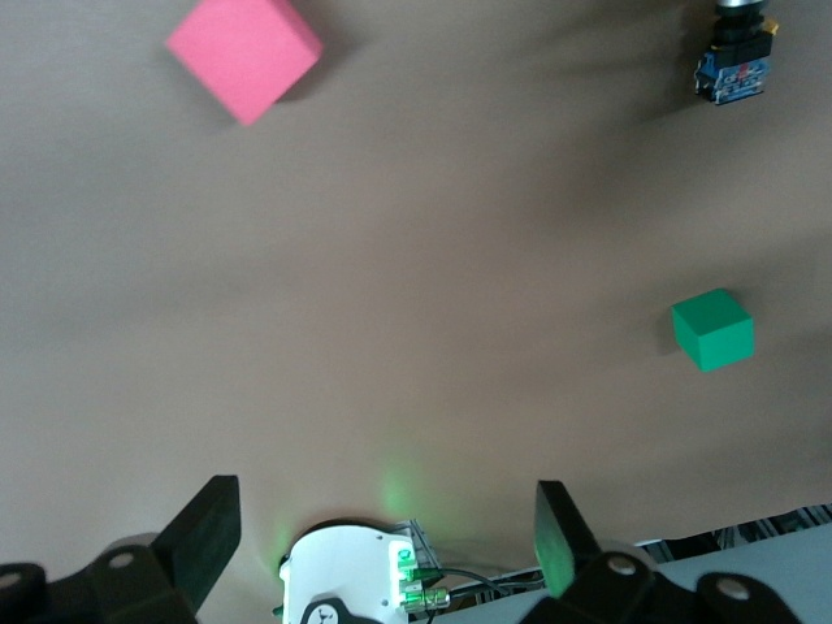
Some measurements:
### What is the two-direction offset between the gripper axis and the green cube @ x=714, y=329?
right 27.6 cm; up 2.6 cm

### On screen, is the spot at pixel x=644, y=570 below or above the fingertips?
below

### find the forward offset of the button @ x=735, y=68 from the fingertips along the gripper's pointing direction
approximately 19.5 cm

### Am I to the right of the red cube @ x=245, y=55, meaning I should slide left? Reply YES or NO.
YES

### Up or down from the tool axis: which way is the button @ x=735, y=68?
up

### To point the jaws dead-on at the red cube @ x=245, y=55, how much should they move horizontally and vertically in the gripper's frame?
left 8.9 cm; up 20.0 cm

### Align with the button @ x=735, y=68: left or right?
right

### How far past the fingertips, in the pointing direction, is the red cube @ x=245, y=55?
approximately 13.7 cm

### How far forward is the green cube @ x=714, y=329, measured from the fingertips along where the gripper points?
approximately 29.3 cm

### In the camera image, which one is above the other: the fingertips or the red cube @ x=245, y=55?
the red cube @ x=245, y=55

